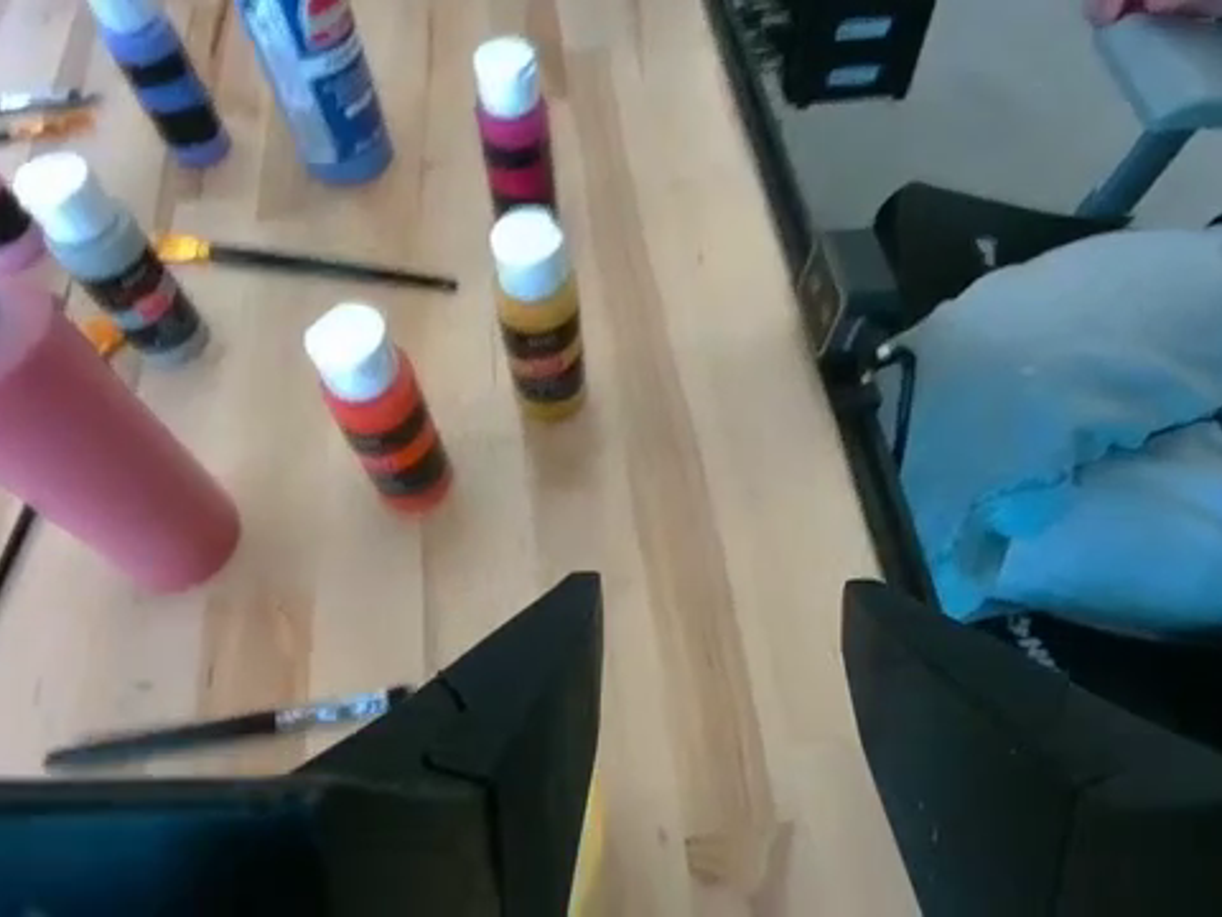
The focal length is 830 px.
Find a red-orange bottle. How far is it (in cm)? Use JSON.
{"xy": [367, 373], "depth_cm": 27.6}
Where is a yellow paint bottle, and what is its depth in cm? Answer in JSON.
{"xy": [535, 294], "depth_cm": 30.5}
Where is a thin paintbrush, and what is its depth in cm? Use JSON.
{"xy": [146, 742], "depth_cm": 30.1}
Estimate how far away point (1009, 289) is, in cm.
47.7
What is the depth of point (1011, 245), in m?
0.672
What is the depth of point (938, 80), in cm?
147.9
